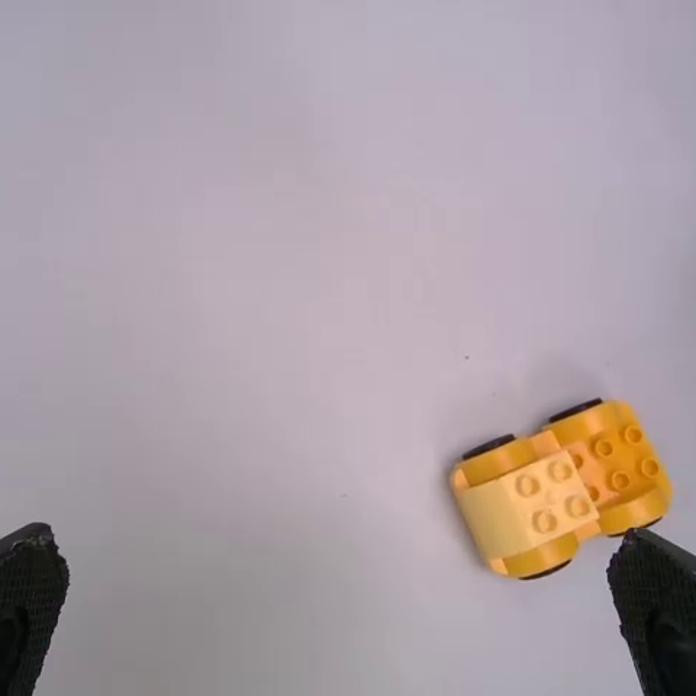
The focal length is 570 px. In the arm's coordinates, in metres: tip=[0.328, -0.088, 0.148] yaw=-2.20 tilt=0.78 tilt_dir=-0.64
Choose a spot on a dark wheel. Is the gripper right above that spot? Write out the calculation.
Dark wheel: pixel (596, 402)
Where the gripper would land: (330, 550)
Offset right in the image ≈ 0.130 m
Offset up in the image ≈ 0.068 m
Image right, in the arm's axes = (cos(yaw), sin(yaw)) = (cos(-2.20), sin(-2.20)) = (-0.589, -0.808)
Image up, in the arm's axes = (-sin(yaw), cos(yaw)) = (0.808, -0.589)
Move = offset right * image right + offset up * image up = 0.130 * (-0.589, -0.808) + 0.068 * (0.808, -0.589) = (-0.022, -0.145) m
Target = tip + move = (0.328, -0.088) + (-0.022, -0.145) = (0.306, -0.233) m
Length of the move = sqrt((-0.022)^2 + (-0.145)^2) = 0.147 m
Lined up (within 0.02 m)? 0.147 >= 0.02, so no
